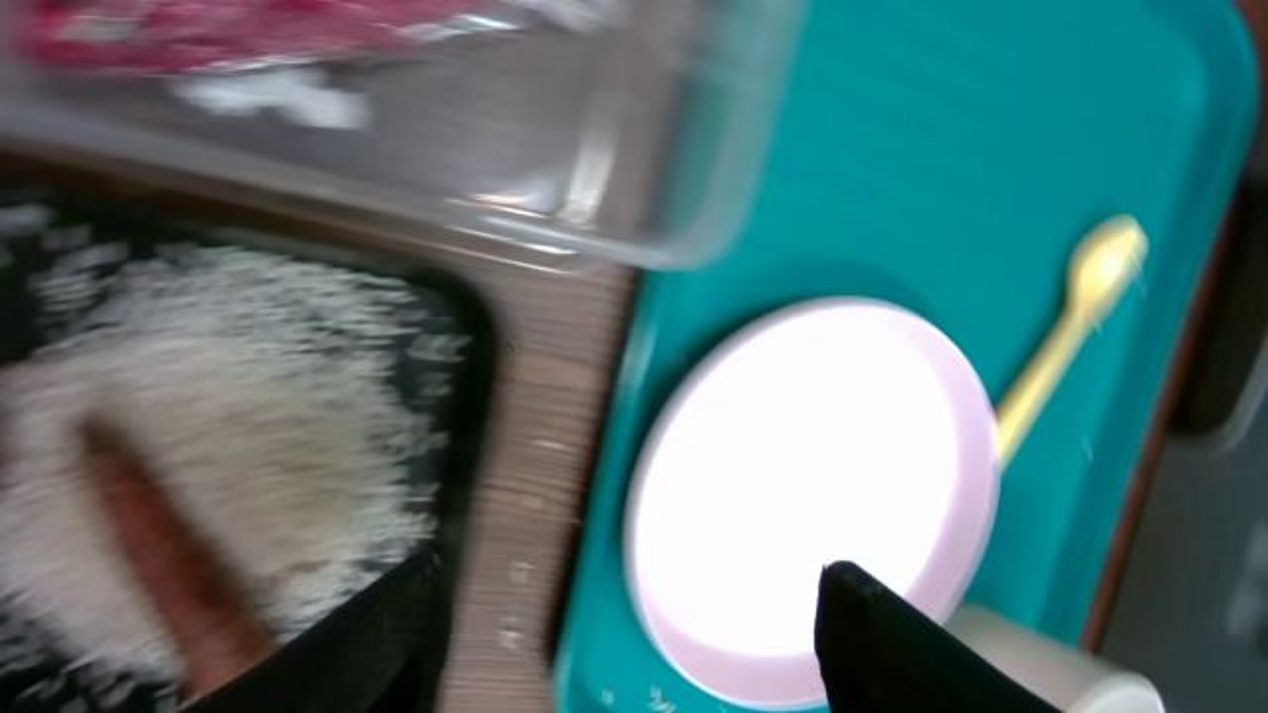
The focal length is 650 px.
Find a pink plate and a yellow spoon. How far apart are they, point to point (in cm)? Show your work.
Pink plate: at (817, 464), depth ≈ 29.6 cm
Yellow spoon: at (1112, 250), depth ≈ 32.2 cm
Offset in the image plane ≈ 18.8 cm
Depth offset = 32.2 − 29.6 = 2.6 cm
Distance = √(offset in the image plane² + depth offset²) = √(18.8² + 2.6²) = 19.0 cm
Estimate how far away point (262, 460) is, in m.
0.220
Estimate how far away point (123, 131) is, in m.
0.193
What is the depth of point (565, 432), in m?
0.258
